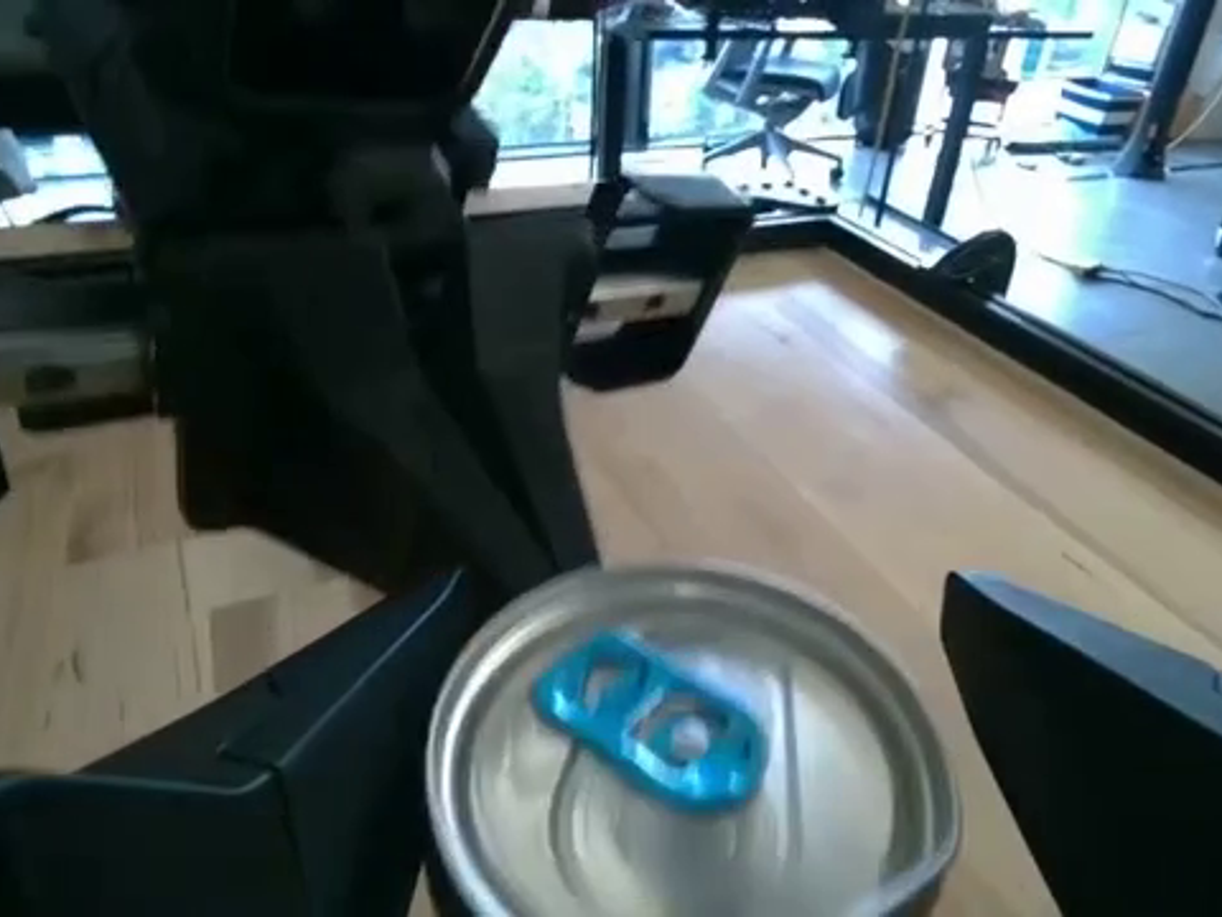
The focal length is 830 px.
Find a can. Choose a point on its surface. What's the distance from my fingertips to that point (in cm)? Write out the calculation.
Where the fingertips would meet: at (729, 601), depth ~ 10.9 cm
Can: at (568, 841), depth ~ 7.7 cm
Forward = object depth - fingertip depth = 7.7 - 10.9 = -3.2 cm
Right of the fingertips ~ -1.8 cm
Down from the fingertips ~ 1.7 cm
Distance = sqrt(forward**2 + right**2 + down**2) = sqrt((-3.2)**2 + (-1.8)**2 + 1.7**2) = 4.0 cm
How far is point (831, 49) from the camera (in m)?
3.401
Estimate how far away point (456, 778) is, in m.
0.079
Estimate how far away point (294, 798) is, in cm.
6.0
